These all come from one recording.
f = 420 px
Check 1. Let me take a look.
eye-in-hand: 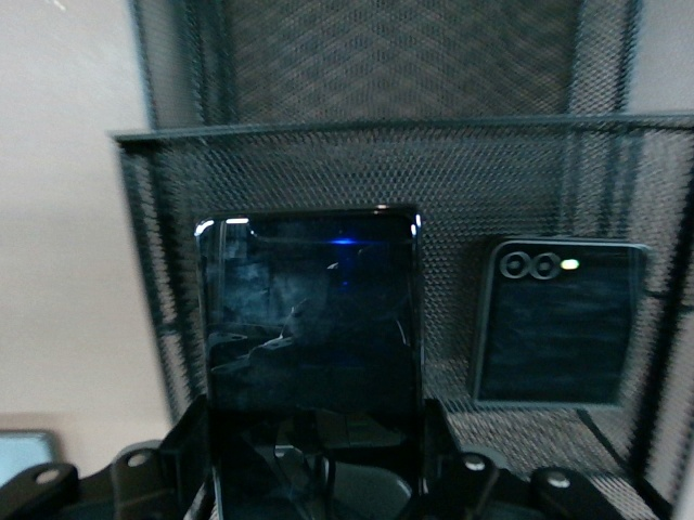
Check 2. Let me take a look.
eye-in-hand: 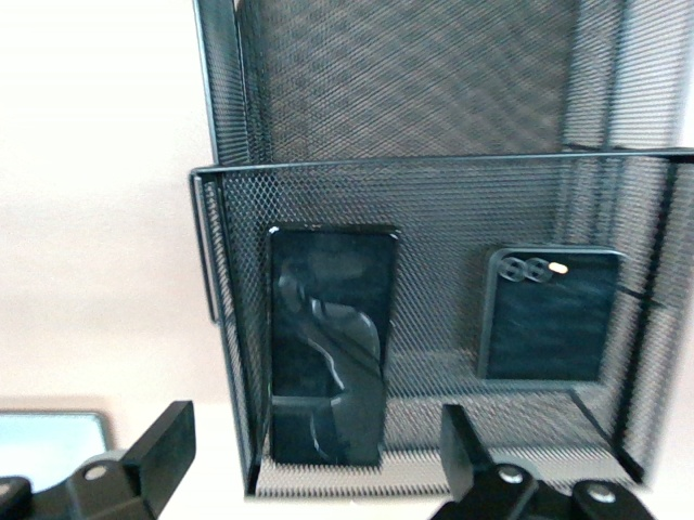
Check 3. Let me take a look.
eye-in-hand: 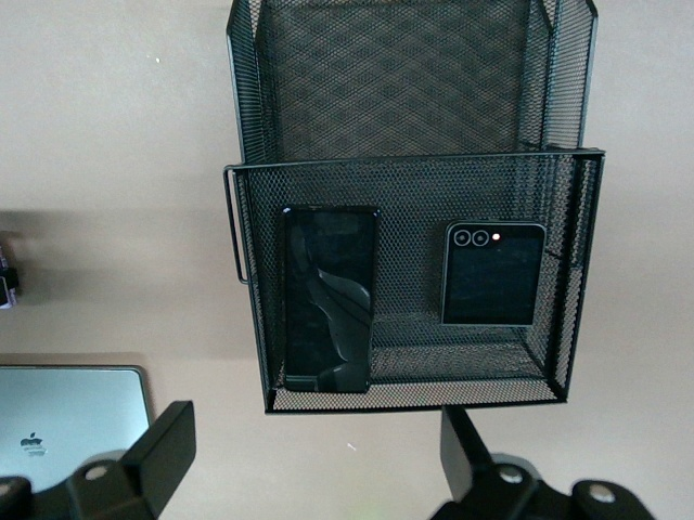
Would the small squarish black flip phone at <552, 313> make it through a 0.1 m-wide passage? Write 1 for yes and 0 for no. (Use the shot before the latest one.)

1

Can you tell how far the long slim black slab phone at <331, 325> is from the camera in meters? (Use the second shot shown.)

0.236 m from the camera.

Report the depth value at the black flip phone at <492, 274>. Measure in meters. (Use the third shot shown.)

It's 0.310 m away.

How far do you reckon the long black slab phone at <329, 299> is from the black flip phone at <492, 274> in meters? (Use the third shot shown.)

It's about 0.124 m.

